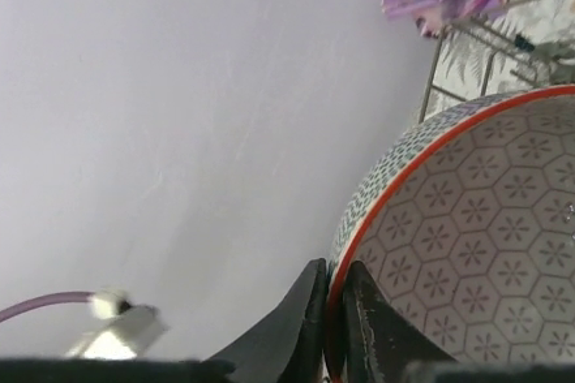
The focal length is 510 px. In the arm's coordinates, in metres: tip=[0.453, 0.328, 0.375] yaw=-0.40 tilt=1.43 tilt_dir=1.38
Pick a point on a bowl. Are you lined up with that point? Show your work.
Bowl: pixel (527, 224)
Spot straight below the gripper: (427, 274)
Offset right in the picture: about 0.020 m
Offset up in the picture: about 0.017 m
Picture right, in the arm's axes = (cos(yaw), sin(yaw)) = (cos(-0.40), sin(-0.40)) = (0.921, -0.389)
Picture up, in the arm's axes = (-sin(yaw), cos(yaw)) = (0.389, 0.921)
Move = offset right * picture right + offset up * picture up = 0.020 * (0.921, -0.389) + 0.017 * (0.389, 0.921) = (0.025, 0.008) m
New position = tip + move = (0.453, 0.328) + (0.025, 0.008) = (0.478, 0.336) m
Length of the move = sqrt(0.025^2 + 0.008^2) = 0.026 m
Lined up (within 0.02 m)? 0.026 >= 0.02, so no
